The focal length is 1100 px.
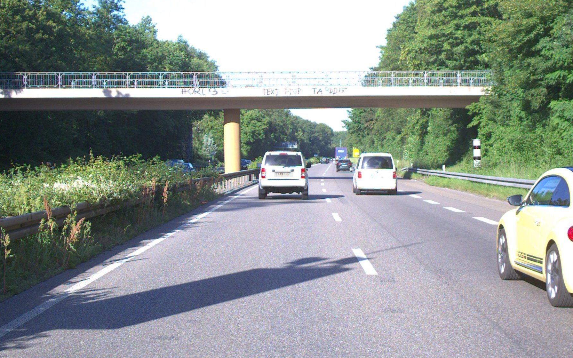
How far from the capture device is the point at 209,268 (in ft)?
48.8

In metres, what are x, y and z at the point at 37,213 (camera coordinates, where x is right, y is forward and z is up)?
(-3.41, 15.01, -0.48)

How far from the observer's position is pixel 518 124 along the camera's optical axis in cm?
5757

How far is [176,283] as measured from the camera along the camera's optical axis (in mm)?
13113

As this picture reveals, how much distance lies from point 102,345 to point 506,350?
3232mm

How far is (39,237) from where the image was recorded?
1537 cm

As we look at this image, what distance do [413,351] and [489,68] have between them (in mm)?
62694

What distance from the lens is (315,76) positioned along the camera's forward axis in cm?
7687

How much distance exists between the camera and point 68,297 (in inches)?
465

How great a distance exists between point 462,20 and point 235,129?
17.7 metres

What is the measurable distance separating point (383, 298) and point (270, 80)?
58.4 metres

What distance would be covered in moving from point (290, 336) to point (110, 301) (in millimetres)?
2807

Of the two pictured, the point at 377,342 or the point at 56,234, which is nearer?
the point at 377,342

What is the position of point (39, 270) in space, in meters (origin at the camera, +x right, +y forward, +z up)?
(-3.10, 13.77, -1.14)

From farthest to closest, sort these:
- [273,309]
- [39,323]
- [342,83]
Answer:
1. [342,83]
2. [273,309]
3. [39,323]

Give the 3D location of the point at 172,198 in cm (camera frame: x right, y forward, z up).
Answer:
(-289, 2783, -49)

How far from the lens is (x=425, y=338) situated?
9.24 metres

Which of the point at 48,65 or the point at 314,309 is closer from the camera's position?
the point at 314,309

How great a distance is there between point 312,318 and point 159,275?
13.2 ft

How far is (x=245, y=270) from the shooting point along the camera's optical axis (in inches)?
574

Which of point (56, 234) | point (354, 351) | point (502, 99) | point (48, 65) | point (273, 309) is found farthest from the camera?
point (48, 65)

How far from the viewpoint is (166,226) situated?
23.4 meters

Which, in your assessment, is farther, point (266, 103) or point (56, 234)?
point (266, 103)
